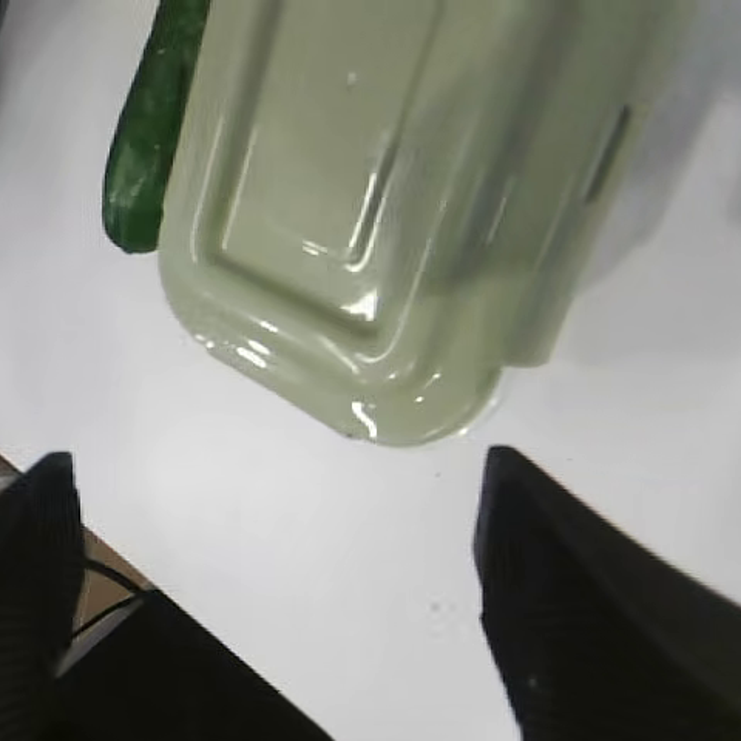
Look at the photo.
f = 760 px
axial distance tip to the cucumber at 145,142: 5.6 in
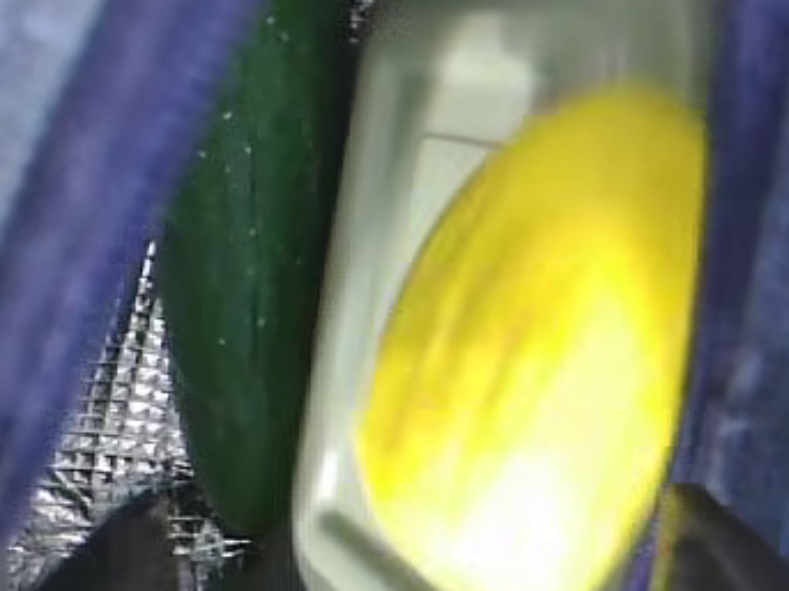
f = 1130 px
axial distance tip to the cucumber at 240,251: 3.7 in
